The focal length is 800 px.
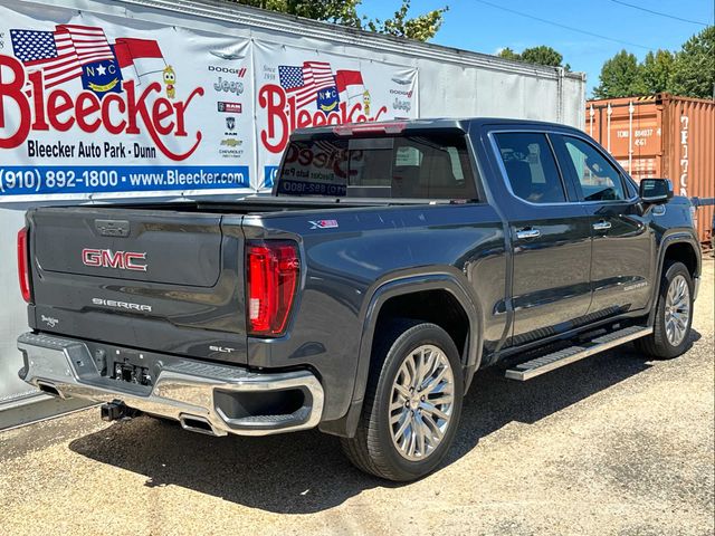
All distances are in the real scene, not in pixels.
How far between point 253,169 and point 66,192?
1.96 m

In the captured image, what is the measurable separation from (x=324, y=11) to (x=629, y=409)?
1504cm

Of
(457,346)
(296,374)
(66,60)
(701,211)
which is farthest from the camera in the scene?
(701,211)

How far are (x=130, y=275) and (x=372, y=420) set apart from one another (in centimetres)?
138

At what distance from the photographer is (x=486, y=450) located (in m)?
4.85

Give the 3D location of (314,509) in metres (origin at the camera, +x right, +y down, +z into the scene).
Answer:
(-0.22, 1.22, 4.05)

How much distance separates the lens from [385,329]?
4.19 metres

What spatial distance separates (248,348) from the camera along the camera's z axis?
3.51 meters

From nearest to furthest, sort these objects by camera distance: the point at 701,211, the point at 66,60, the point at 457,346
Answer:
the point at 457,346 → the point at 66,60 → the point at 701,211

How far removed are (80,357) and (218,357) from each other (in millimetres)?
868

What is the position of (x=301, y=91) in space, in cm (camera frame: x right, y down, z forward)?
(-55, -171, 776)

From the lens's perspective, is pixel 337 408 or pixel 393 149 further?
pixel 393 149

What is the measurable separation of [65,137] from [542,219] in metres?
3.43

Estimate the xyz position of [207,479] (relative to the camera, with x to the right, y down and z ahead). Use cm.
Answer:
(-83, 117, 444)

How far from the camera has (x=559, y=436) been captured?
5.09 meters

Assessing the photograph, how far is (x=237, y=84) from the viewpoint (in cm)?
712

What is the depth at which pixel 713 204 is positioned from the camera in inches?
576

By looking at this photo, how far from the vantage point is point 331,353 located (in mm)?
3711

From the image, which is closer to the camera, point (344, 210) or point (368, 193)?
point (344, 210)

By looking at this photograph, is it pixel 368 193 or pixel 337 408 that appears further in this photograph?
pixel 368 193

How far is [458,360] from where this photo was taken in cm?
454

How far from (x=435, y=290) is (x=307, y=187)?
1624mm

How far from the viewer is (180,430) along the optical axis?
518 cm
